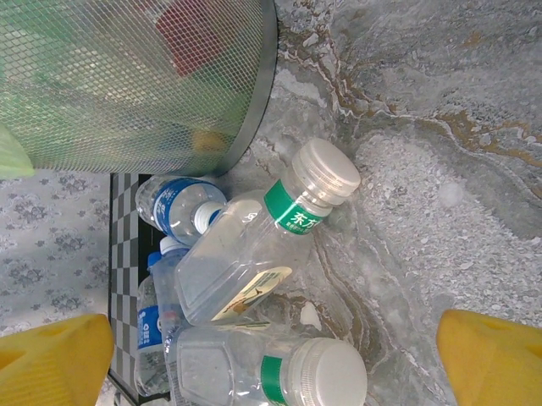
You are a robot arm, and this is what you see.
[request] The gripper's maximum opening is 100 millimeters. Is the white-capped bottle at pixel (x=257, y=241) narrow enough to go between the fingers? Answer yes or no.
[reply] yes
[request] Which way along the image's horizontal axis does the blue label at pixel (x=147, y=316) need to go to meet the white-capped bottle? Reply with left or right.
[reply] right
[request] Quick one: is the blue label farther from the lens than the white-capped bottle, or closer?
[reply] farther
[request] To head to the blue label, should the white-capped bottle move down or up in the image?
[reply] down
